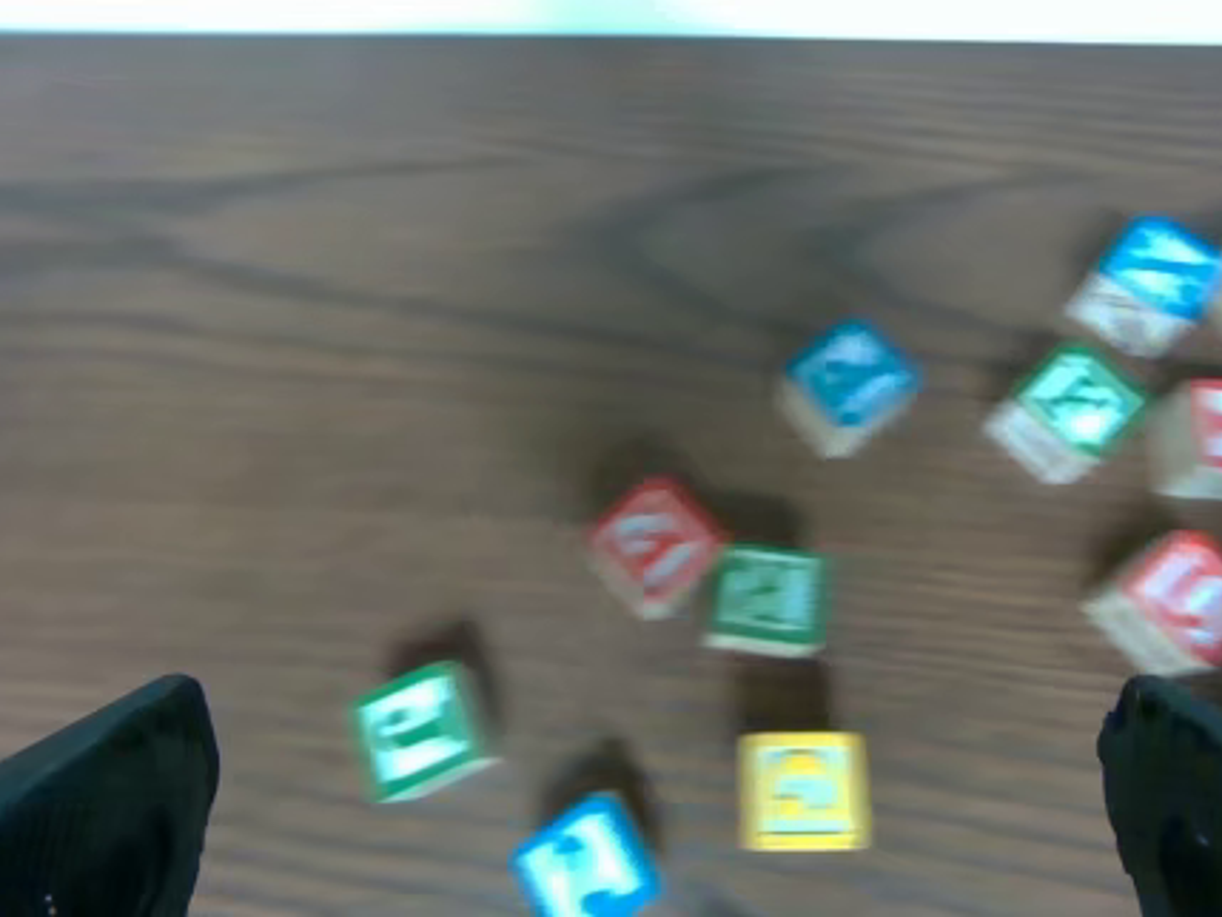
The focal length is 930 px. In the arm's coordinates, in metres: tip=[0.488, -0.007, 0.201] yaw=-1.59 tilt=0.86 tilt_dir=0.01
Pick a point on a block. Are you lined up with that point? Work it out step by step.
Block: at (804, 807)
Where the gripper would land if lowered straight down: (659, 775)
Error right in the picture ≈ 0.040 m
Error up in the picture ≈ -0.008 m
Picture right, in the arm's axes = (cos(yaw), sin(yaw)) = (cos(-1.59), sin(-1.59)) = (-0.019, -1.000)
Picture up, in the arm's axes = (-sin(yaw), cos(yaw)) = (1.000, -0.019)
Move = error right × picture right + error up × picture up = 0.040 × (-0.019, -1.000) + (-0.008) × (1.000, -0.019) = (-0.009, -0.040) m
New position = tip + move = (0.488, -0.007) + (-0.009, -0.040) = (0.479, -0.047) m
Distance to move = √((-0.009)² + (-0.040)²) = 0.041 m
Lined up (within 0.02 m)? 0.041 ≥ 0.02, so no
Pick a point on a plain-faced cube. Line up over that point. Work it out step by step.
Plain-faced cube: at (850, 385)
Where the gripper would land if lowered straight down: (659, 775)
Error right in the picture ≈ 0.060 m
Error up in the picture ≈ 0.116 m
Picture right, in the arm's axes = (cos(yaw), sin(yaw)) = (cos(-1.59), sin(-1.59)) = (-0.019, -1.000)
Picture up, in the arm's axes = (-sin(yaw), cos(yaw)) = (1.000, -0.019)
Move = error right × picture right + error up × picture up = 0.060 × (-0.019, -1.000) + 0.116 × (1.000, -0.019) = (0.115, -0.062) m
New position = tip + move = (0.488, -0.007) + (0.115, -0.062) = (0.603, -0.069) m
Distance to move = √(0.115² + (-0.062)²) = 0.131 m
Lined up before moving (within 0.02 m)? 0.131 ≥ 0.02, so no
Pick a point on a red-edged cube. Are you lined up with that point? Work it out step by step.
Red-edged cube: at (659, 542)
Where the gripper would land if lowered straight down: (659, 775)
Error right in the picture ≈ 0.000 m
Error up in the picture ≈ 0.066 m
Picture right, in the arm's axes = (cos(yaw), sin(yaw)) = (cos(-1.59), sin(-1.59)) = (-0.019, -1.000)
Picture up, in the arm's axes = (-sin(yaw), cos(yaw)) = (1.000, -0.019)
Move = error right × picture right + error up × picture up = 0.000 × (-0.019, -1.000) + 0.066 × (1.000, -0.019) = (0.066, -0.001) m
New position = tip + move = (0.488, -0.007) + (0.066, -0.001) = (0.554, -0.008) m
Distance to move = √(0.066² + (-0.001)²) = 0.066 m
Lined up (within 0.02 m)? 0.066 ≥ 0.02, so no
